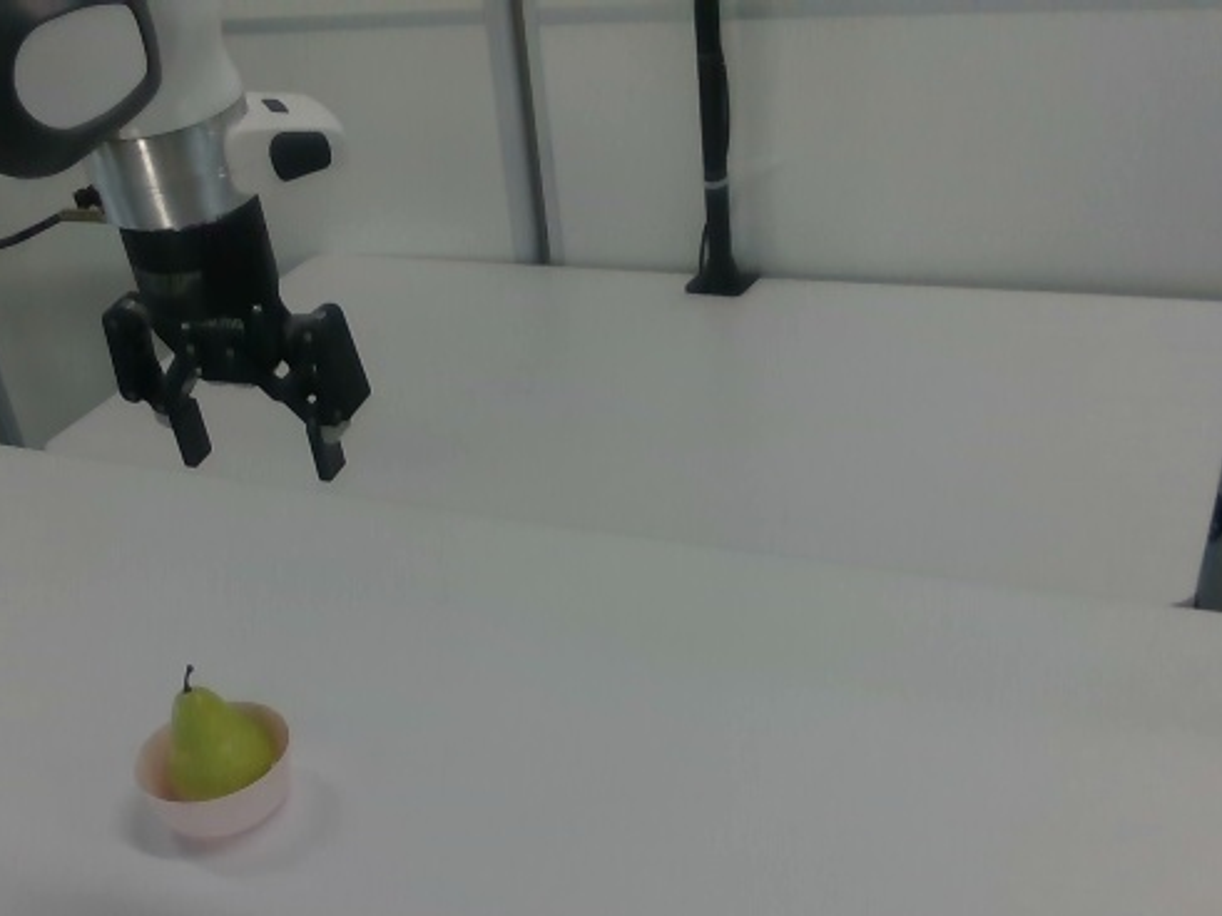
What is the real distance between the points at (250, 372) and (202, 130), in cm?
14.0
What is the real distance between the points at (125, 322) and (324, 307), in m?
0.121
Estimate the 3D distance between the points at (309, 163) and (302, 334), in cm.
8.8
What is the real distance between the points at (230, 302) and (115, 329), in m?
0.097
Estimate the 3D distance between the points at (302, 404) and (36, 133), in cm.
22.7
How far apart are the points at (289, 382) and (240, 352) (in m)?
0.032
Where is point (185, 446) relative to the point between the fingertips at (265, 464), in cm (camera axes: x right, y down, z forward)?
-4.7, -1.0, 0.0
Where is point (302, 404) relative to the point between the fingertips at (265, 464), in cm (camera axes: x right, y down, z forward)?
3.0, -2.8, -5.8
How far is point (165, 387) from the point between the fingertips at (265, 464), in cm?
7.3
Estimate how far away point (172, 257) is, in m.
0.773
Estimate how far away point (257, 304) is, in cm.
80.4
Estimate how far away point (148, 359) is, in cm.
88.7
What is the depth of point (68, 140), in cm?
66.4
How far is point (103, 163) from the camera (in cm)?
74.2
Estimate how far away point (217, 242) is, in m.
0.774
